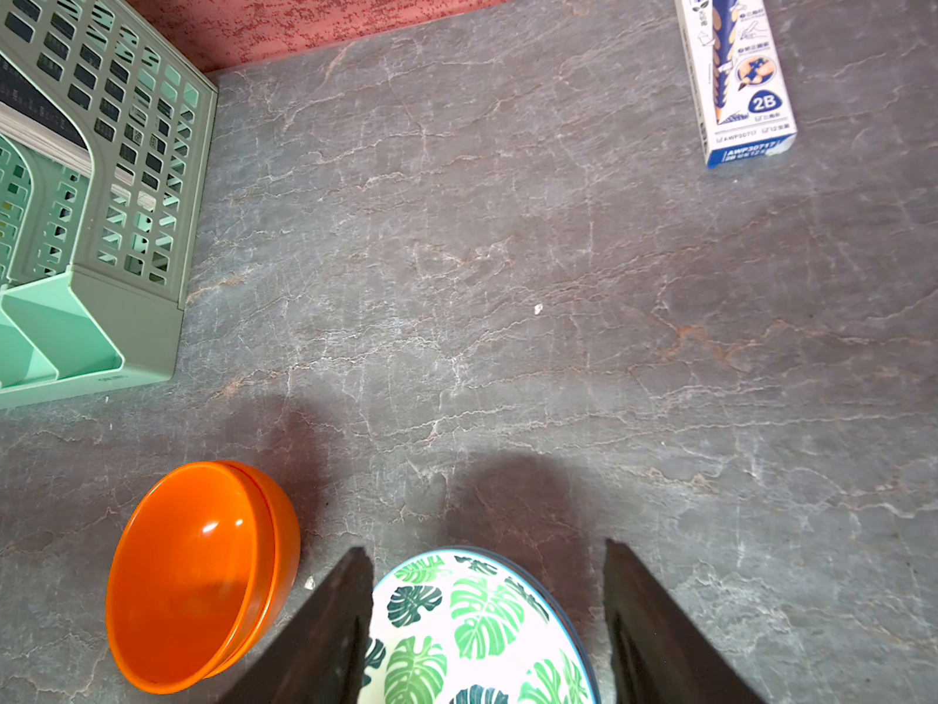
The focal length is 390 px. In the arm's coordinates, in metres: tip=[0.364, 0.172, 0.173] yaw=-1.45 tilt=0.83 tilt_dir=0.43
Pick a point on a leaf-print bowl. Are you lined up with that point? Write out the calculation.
Leaf-print bowl: pixel (473, 627)
Going straight down, the gripper lands at: (564, 519)
Offset right in the picture ≈ -0.051 m
Offset up in the picture ≈ -0.052 m
Picture right, in the arm's axes = (cos(yaw), sin(yaw)) = (cos(-1.45), sin(-1.45)) = (0.121, -0.993)
Picture up, in the arm's axes = (-sin(yaw), cos(yaw)) = (0.993, 0.121)
Move = offset right × picture right + offset up × picture up = -0.051 × (0.121, -0.993) + (-0.052) × (0.993, 0.121) = (-0.058, 0.044) m
Goal = tip + move = (0.364, 0.172) + (-0.058, 0.044) = (0.306, 0.216) m
Distance to move = √((-0.058)² + 0.044²) = 0.073 m
Lined up (within 0.02 m)? 0.073 ≥ 0.02, so no
